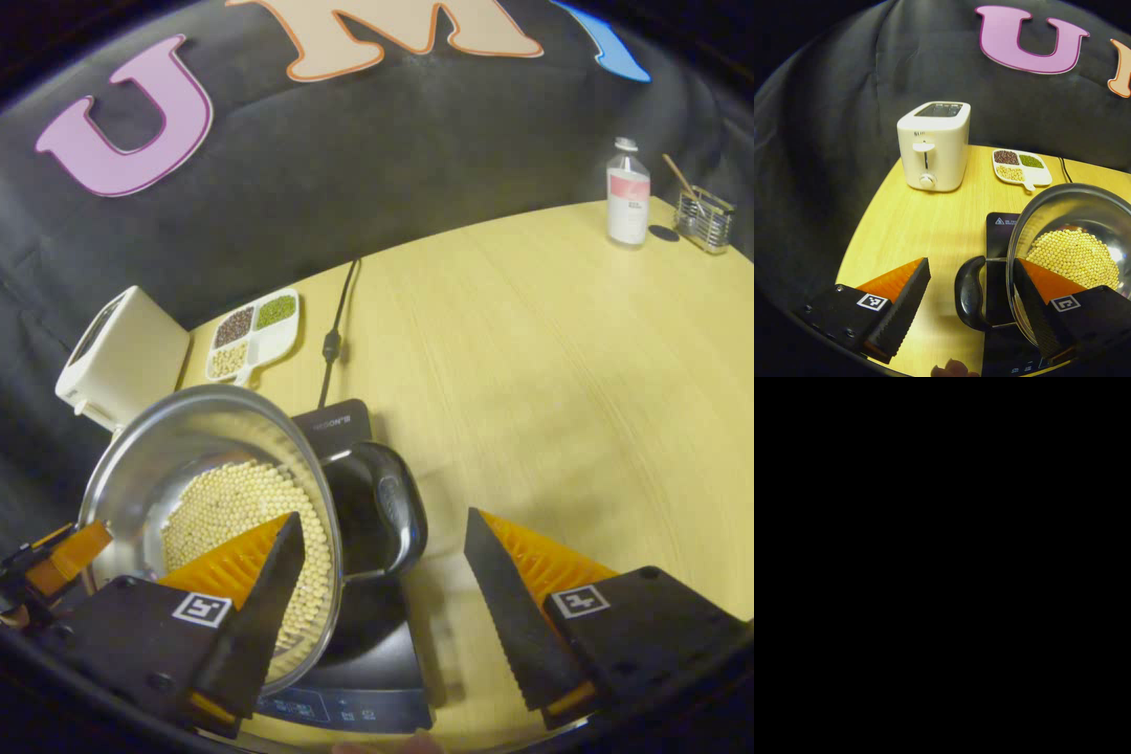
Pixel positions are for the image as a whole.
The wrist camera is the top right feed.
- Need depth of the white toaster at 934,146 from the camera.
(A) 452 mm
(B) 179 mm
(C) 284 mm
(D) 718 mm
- (C) 284 mm
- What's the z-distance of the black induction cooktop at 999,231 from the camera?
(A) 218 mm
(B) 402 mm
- (A) 218 mm
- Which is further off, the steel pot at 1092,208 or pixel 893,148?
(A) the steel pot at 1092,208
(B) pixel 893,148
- (B) pixel 893,148
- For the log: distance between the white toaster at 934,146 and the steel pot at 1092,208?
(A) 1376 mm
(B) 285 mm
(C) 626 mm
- (B) 285 mm
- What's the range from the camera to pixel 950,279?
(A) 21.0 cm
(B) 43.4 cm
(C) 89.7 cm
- (A) 21.0 cm
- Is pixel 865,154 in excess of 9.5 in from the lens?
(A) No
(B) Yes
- (B) Yes
